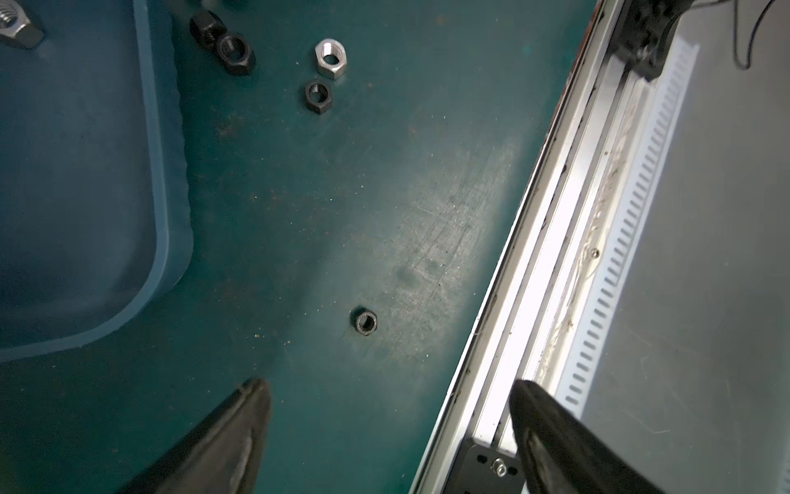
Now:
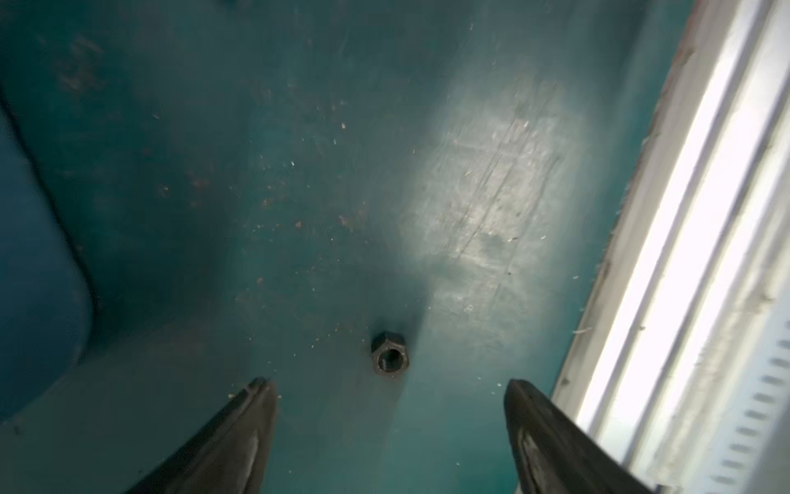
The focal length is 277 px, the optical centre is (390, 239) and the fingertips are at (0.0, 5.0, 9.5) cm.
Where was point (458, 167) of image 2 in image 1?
[418, 220]
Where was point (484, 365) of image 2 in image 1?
[420, 340]
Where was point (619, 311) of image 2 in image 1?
[497, 322]
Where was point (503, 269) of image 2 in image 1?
[436, 282]
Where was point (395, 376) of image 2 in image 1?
[367, 335]
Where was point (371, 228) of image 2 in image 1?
[367, 244]
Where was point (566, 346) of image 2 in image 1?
[468, 341]
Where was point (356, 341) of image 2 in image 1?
[345, 311]
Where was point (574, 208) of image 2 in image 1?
[475, 255]
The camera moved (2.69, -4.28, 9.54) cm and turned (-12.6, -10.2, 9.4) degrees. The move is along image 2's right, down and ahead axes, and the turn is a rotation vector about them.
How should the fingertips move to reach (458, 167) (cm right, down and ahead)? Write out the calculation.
Same point in image 1: (418, 220)
Lens distortion: small, but non-square pixels can throw off triangulation
Depth by eye ≈ 13.1 cm
Right of the camera ≈ 3.2 cm
Down from the camera ≈ -3.2 cm
From the fingertips = (right, down, depth) - fingertips = (3.2, -3.2, 13.1) - (0.0, 5.0, 9.5) = (3.2, -8.2, 3.6) cm
Between the fingers? no
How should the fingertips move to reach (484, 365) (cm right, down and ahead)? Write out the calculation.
Same point in image 1: (420, 340)
Lens distortion: small
Corrected for the turn = (420, 340) rotated by (12.6, 10.2, -9.4) degrees = (480, 268)
Disparity in y = 268 - 365 = -97 px
Pixels from centre = 268 - 239 = 29 px
Depth = (focal length * move down - pixels from centre * move ahead) / disparity = (277 * (-4.28) - 29 * 9.54) / (-97) = (-1185.56 - 276.66) / (-97) = -1462.22 / (-97) = 15.1 cm
Right of the camera ≈ 5.2 cm
Down from the camera ≈ 6.5 cm
From the fingertips = (right, down, depth) - fingertips = (5.2, 6.5, 15.1) - (0.0, 5.0, 9.5) = (5.2, 1.5, 5.6) cm
Between the fingers? no
